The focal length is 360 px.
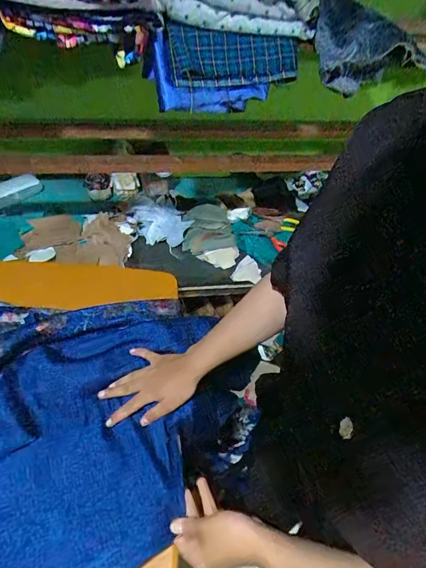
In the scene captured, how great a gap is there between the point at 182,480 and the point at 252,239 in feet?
2.014

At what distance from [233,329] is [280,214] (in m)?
0.570

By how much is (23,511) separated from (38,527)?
29 millimetres

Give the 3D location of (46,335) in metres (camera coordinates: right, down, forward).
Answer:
(-0.267, 0.083, 0.572)

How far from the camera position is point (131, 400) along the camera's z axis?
554 millimetres

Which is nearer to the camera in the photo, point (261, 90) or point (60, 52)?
point (60, 52)

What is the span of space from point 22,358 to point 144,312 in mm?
212

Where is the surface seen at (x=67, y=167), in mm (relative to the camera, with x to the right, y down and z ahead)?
(-291, -233, 715)

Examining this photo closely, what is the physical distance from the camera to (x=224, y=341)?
519mm

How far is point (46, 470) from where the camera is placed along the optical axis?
491mm

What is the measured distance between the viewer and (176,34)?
524 mm

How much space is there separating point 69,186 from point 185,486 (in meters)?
0.815

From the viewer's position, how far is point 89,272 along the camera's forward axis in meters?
0.745

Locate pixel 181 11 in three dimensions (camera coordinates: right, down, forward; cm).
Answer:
(-4.4, -38.4, 50.4)

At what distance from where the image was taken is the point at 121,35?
0.510 m

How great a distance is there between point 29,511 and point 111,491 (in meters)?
0.103

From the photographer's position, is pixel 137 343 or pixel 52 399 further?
pixel 137 343

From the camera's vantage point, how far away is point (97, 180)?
996 millimetres

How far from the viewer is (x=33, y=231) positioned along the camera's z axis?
924 millimetres

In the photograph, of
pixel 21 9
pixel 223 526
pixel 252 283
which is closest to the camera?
pixel 223 526

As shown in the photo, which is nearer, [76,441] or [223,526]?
[223,526]

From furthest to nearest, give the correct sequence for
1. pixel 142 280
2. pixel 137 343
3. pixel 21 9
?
pixel 142 280, pixel 137 343, pixel 21 9

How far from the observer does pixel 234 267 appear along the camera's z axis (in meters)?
0.897
